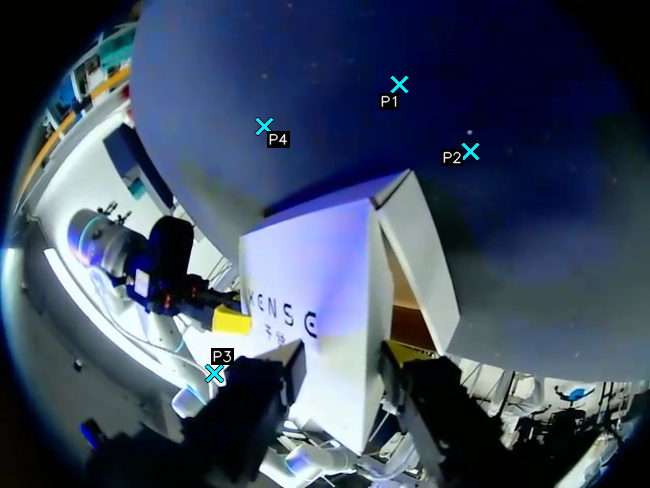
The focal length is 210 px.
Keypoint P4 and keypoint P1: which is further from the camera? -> Keypoint P4
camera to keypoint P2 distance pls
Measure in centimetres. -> 7.2 centimetres
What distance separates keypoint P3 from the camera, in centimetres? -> 255.8 centimetres
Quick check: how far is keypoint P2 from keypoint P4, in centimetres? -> 13.4 centimetres
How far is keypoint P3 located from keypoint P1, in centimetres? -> 367.4 centimetres
